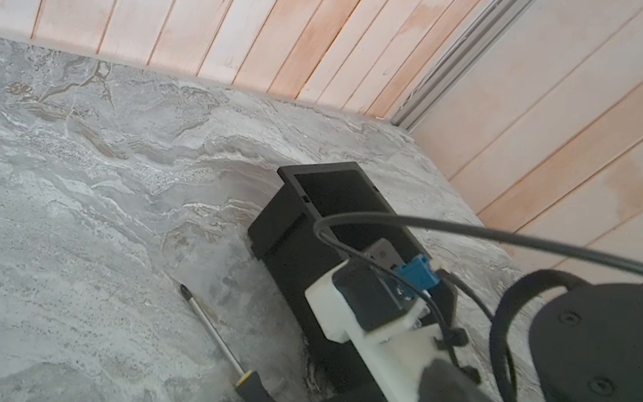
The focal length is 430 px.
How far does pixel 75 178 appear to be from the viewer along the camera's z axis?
0.312 m

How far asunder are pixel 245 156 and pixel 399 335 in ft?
0.914

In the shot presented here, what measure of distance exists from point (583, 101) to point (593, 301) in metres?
0.611

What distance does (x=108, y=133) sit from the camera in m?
0.364

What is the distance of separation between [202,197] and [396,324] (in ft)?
0.726

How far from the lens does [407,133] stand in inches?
33.29

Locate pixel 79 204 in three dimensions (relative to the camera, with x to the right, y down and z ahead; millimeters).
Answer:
(-184, 5, 302)

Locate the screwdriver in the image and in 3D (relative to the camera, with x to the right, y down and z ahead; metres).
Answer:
(257,395), at (-0.046, 0.119, 0.305)

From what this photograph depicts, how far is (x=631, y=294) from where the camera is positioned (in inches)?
8.56

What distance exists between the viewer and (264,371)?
13.12 inches

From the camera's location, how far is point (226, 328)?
0.332 meters

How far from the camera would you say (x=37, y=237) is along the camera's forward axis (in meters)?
0.266

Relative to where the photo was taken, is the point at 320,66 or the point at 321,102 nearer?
the point at 320,66

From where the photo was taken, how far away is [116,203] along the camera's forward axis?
326mm

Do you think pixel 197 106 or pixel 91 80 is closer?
pixel 91 80

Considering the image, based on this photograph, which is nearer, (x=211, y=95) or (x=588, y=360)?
(x=588, y=360)

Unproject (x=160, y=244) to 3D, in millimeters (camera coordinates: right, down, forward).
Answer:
(-128, 33, 332)

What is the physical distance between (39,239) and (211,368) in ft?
0.474
